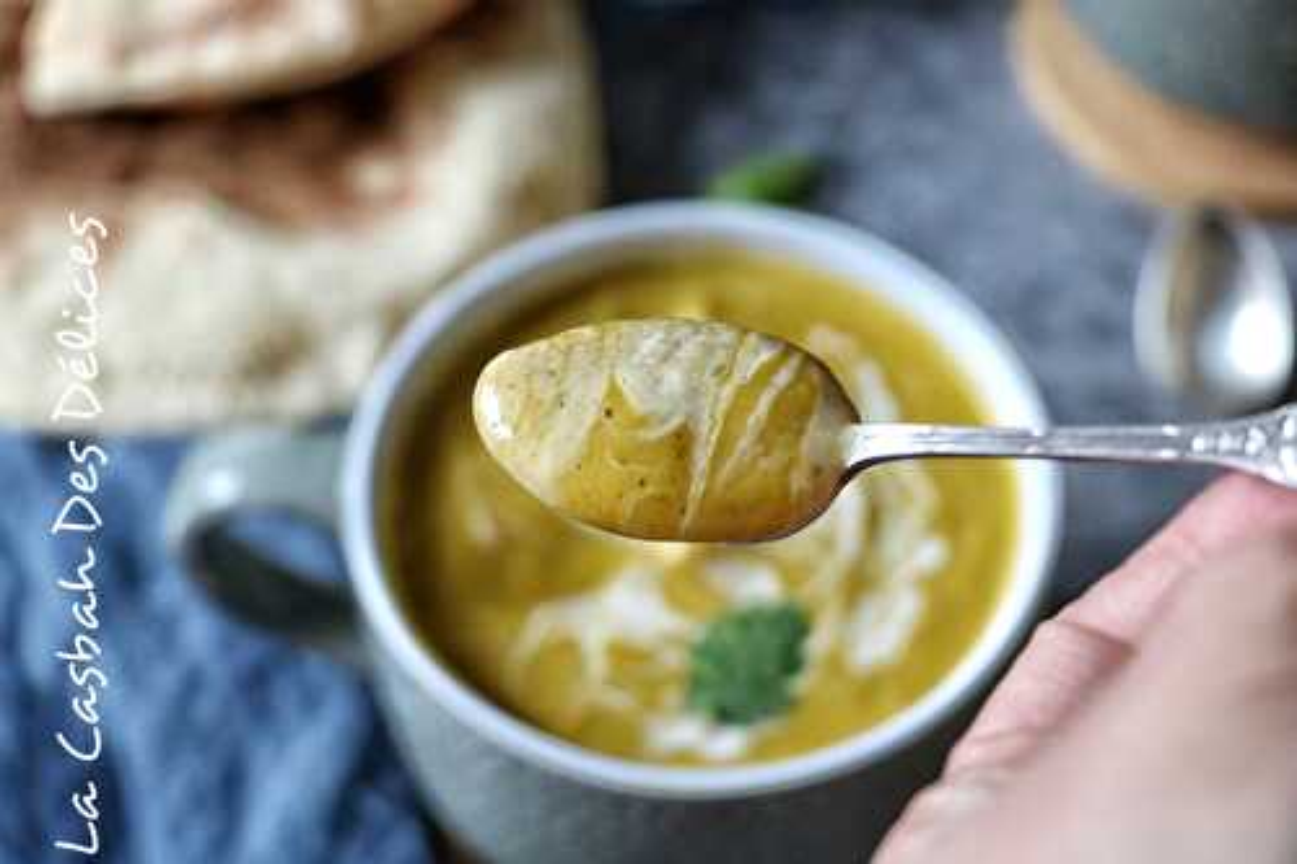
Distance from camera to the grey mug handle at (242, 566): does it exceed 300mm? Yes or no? Yes
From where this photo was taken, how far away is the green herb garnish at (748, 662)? 479mm
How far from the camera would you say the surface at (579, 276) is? 523mm
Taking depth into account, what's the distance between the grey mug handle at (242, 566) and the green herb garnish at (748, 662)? 94mm
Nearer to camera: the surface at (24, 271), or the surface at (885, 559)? The surface at (885, 559)
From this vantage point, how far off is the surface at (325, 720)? 537mm
